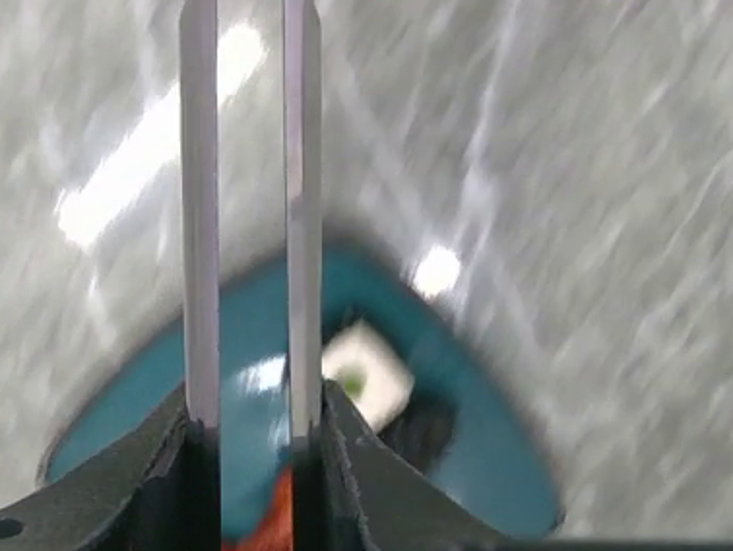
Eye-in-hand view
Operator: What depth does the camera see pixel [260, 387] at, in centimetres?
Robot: Approximately 31.7 centimetres.
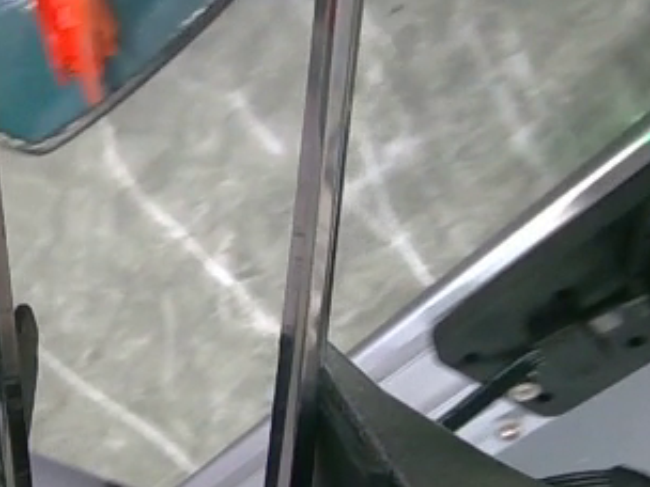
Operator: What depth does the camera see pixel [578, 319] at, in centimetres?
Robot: Approximately 30.6 centimetres.
